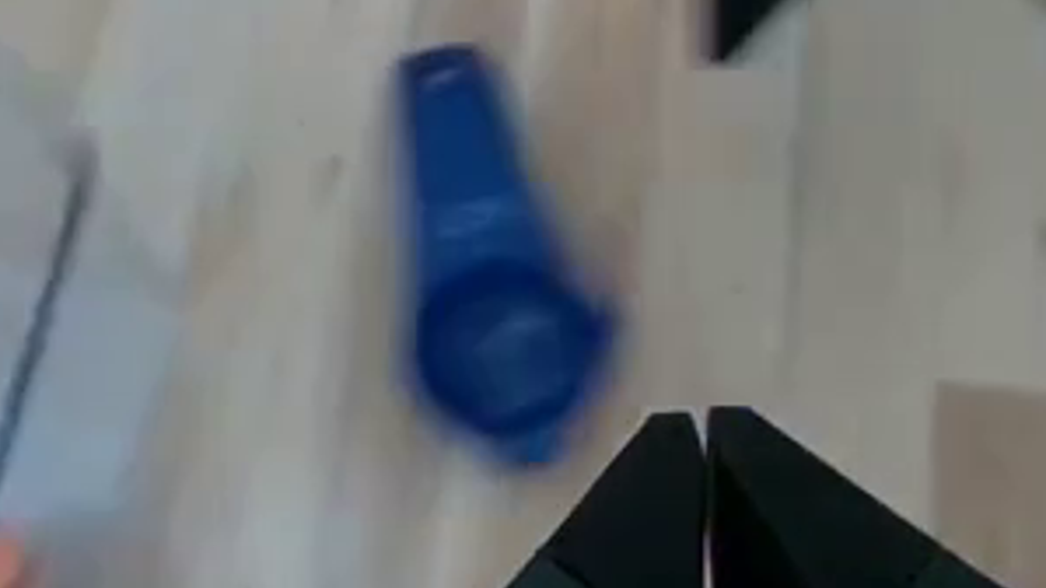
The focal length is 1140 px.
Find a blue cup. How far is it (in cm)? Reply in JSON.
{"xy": [509, 327], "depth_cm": 29.5}
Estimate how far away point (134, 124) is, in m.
0.347
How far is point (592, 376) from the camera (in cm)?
30.6
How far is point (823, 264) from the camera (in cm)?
33.4
